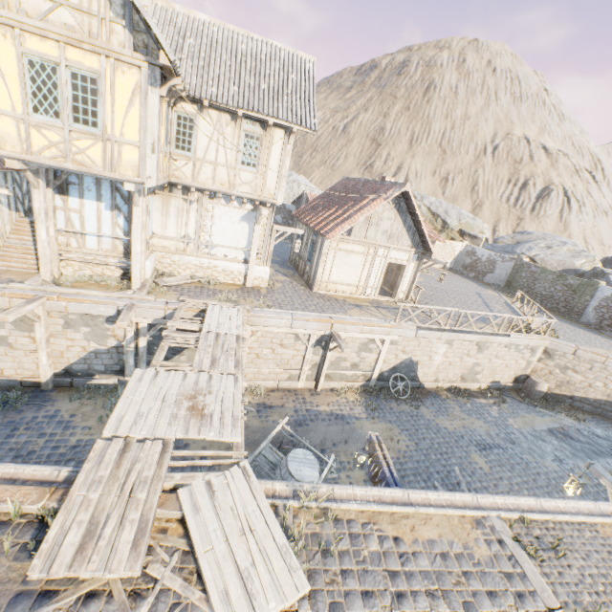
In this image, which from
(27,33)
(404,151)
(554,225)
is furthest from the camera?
(404,151)

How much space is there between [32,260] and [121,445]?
9976 millimetres

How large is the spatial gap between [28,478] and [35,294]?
7.02 m

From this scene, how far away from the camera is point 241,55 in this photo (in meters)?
11.9

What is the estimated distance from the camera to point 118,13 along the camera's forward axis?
7449 millimetres

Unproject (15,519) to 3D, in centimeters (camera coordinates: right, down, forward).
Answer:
(-396, 292, 418)

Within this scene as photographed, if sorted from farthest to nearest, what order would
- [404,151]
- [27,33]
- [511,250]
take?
1. [404,151]
2. [511,250]
3. [27,33]

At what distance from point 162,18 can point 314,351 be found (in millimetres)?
13744

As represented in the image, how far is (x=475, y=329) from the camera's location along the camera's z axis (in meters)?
15.5

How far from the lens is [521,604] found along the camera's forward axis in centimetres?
457

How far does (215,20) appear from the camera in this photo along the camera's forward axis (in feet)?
38.8

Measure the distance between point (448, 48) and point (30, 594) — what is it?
10813 centimetres

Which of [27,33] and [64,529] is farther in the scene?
[27,33]

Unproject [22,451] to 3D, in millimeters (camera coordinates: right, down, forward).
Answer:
(-7760, 3991, 8375)

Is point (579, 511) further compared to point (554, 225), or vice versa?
point (554, 225)

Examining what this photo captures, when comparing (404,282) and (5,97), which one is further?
(404,282)

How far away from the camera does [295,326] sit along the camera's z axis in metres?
12.3

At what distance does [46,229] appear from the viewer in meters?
9.79

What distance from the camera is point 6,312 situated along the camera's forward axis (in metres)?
8.31

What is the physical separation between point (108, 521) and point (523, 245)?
37.0 m

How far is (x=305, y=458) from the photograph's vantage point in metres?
7.96

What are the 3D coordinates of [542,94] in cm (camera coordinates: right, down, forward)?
(5704, -5105, 7375)

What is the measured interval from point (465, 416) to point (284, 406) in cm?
870
